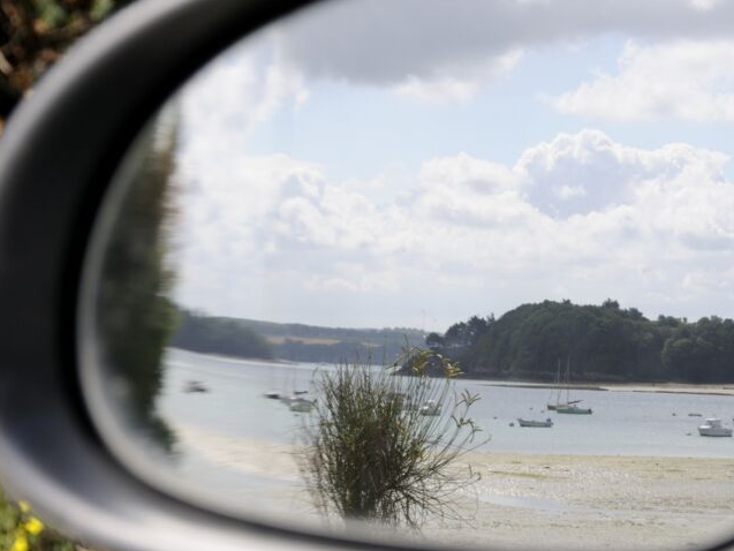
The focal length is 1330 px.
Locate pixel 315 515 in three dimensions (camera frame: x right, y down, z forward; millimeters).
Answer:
(-64, 299, 1665)

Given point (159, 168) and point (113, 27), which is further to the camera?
point (159, 168)

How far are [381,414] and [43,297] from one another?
0.54 meters

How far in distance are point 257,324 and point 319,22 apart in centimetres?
41

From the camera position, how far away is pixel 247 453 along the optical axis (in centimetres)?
177

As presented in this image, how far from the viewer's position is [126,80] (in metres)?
1.65

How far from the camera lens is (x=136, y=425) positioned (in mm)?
1779

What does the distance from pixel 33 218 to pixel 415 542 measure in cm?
61

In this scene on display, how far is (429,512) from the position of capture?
167 centimetres

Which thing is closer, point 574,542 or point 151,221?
point 574,542

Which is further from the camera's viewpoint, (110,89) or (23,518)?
(23,518)

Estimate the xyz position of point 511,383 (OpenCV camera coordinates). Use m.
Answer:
(0.16, 0.12, 1.44)

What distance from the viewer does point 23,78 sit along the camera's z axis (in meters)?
5.32

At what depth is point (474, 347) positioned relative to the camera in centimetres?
150

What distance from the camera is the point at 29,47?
540cm

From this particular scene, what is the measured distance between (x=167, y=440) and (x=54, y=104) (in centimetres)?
49

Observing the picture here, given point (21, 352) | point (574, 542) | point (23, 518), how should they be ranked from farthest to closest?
point (23, 518) > point (21, 352) > point (574, 542)

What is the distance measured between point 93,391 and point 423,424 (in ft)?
1.47

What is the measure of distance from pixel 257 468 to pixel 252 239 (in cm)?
34

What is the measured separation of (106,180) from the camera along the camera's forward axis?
1745 mm

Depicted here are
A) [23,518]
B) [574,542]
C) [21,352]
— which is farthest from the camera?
[23,518]

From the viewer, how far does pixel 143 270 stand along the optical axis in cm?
182

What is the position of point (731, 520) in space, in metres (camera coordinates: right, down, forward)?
(0.35, 0.24, 1.27)
